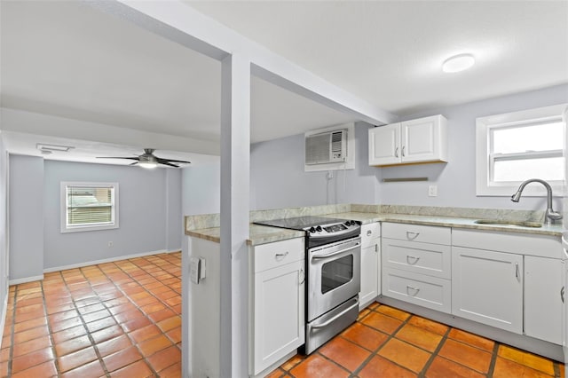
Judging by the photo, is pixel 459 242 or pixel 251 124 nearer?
pixel 459 242

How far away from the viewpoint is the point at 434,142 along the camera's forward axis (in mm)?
2762

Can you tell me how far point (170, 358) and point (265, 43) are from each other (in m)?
2.41

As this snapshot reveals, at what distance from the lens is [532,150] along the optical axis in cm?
247

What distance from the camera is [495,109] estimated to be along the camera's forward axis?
103 inches

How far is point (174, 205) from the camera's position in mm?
6074

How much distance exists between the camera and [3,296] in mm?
2908

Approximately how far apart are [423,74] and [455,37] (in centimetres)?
53

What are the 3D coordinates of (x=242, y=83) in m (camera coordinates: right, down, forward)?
(-0.24, -0.62, 1.54)

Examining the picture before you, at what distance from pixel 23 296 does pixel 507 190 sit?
5822mm

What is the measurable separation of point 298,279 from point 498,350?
5.47ft

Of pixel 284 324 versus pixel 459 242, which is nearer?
pixel 284 324

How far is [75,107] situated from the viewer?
2.62 meters

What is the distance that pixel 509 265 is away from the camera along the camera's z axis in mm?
2018

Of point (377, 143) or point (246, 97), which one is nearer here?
point (246, 97)

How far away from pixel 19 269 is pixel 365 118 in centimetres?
542

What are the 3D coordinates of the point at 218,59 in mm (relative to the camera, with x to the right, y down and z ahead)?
(-391, -780, 1557)

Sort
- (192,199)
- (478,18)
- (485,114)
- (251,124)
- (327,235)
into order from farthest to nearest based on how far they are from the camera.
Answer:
(192,199), (251,124), (485,114), (327,235), (478,18)

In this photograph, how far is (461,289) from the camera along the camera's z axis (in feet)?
7.38

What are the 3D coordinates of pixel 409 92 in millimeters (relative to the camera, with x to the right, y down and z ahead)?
(1223, -938, 2527)

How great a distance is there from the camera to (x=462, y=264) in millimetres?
2240

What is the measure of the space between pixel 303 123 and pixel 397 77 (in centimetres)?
160

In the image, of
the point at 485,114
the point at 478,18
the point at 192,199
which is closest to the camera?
the point at 478,18
